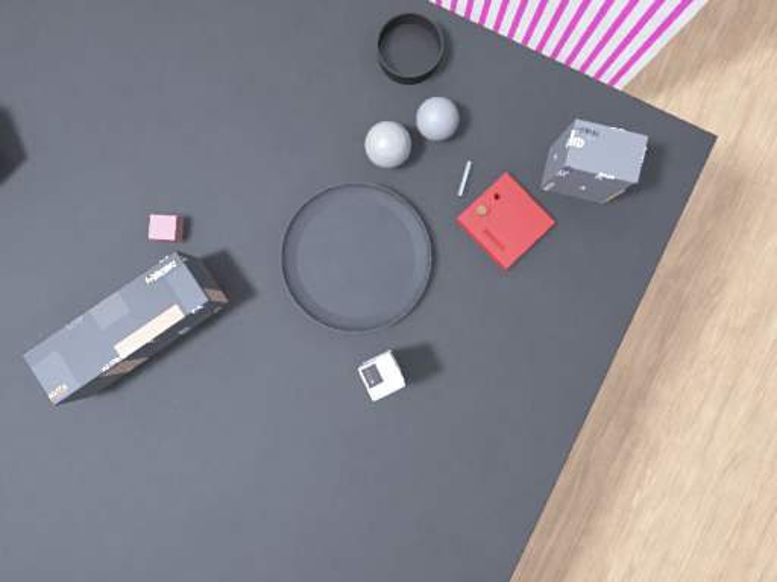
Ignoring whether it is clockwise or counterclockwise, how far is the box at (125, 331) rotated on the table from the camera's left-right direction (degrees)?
34
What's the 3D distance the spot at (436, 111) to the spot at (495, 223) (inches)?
4.6
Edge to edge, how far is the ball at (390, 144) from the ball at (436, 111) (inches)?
0.4
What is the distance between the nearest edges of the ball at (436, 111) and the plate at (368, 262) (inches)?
2.3
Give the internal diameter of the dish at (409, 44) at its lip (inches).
2.4
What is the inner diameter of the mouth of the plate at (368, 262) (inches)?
5.5
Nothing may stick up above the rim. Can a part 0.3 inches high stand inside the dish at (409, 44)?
yes
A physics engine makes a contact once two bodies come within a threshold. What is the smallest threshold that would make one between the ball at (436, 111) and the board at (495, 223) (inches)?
2.4
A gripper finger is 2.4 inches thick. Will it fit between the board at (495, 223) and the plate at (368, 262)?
no
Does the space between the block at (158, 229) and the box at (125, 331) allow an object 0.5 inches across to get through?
yes
